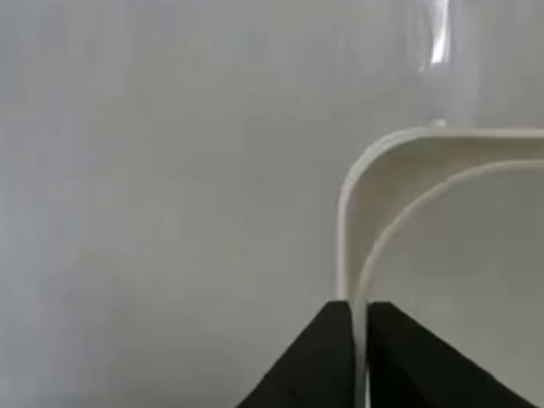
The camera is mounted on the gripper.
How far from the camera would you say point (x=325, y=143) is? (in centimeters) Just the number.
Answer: 27.2
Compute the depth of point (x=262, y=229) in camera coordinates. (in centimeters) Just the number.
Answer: 28.3
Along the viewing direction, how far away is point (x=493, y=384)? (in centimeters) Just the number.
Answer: 7.1
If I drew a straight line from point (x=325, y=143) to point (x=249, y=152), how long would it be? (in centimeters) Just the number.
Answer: 3.5
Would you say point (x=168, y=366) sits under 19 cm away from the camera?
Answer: no
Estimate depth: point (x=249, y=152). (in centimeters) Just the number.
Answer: 27.7
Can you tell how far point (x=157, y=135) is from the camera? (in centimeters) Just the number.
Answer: 28.2
